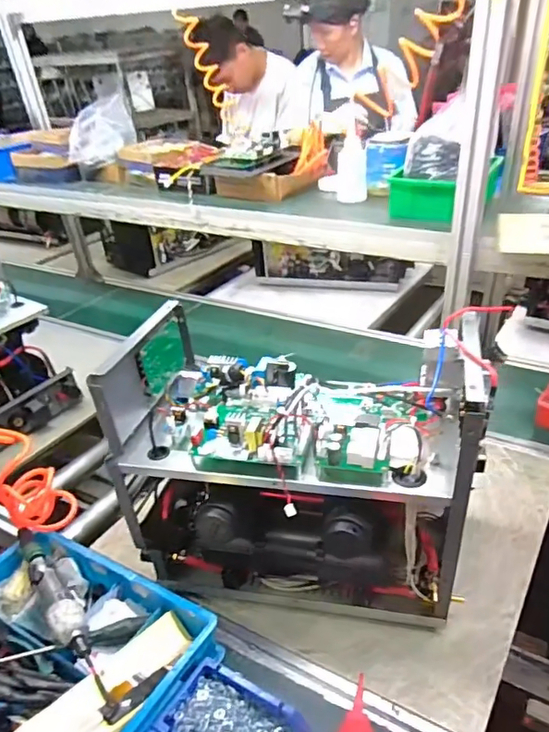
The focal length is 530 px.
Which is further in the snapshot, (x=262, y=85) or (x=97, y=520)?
(x=262, y=85)

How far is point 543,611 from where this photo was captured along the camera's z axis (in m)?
1.610

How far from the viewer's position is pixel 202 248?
2.186 metres

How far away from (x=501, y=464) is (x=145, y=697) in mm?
782

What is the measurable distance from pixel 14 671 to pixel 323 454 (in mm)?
483

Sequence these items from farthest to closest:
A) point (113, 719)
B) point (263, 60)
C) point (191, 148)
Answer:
1. point (263, 60)
2. point (191, 148)
3. point (113, 719)

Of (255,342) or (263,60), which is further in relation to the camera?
(263,60)

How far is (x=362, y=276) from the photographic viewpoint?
181.9 cm

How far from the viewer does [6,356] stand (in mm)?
1217

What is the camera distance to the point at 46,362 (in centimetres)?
127.4

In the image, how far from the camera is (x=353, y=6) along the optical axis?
1846 millimetres

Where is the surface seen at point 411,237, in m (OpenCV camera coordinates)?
(0.264, -0.233, 1.038)

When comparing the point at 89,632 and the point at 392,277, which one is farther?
the point at 392,277

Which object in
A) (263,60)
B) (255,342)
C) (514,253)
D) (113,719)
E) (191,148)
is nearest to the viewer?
(113,719)

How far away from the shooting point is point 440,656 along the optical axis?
68.5 centimetres

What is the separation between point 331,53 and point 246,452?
1.718 meters

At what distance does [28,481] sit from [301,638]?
0.482 metres

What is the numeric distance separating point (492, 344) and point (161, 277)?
4.164ft

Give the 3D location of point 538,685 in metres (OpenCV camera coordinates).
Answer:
(0.481, 0.581, 0.847)

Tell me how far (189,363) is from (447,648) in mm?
595

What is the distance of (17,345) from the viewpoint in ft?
4.068

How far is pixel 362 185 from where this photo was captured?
1222mm

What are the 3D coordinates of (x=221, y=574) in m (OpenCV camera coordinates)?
(-0.084, 0.335, 0.801)
